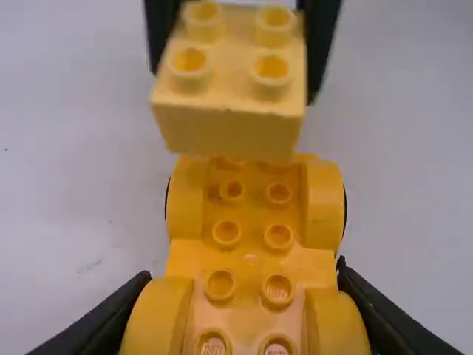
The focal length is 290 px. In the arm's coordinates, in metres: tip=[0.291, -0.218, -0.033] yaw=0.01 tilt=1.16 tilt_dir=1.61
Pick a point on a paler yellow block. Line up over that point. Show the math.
Paler yellow block: pixel (230, 122)
Going straight down, the gripper lands at: (244, 285)
Gap right in the picture ≈ 0.001 m
Gap up in the picture ≈ 0.013 m
Picture right, in the arm's axes = (cos(yaw), sin(yaw)) = (cos(0.01), sin(0.01)) = (1.000, 0.010)
Picture up, in the arm's axes = (-sin(yaw), cos(yaw)) = (-0.010, 1.000)
Move = gap right × picture right + gap up × picture up = 0.001 × (1.000, 0.010) + 0.013 × (-0.010, 1.000) = (0.001, 0.013) m
Target = tip + move = (0.291, -0.218) + (0.001, 0.013) = (0.292, -0.205) m
Length of the move = √(0.001² + 0.013²) = 0.013 m
Lined up already (within 0.02 m)? 0.013 < 0.02, so yes
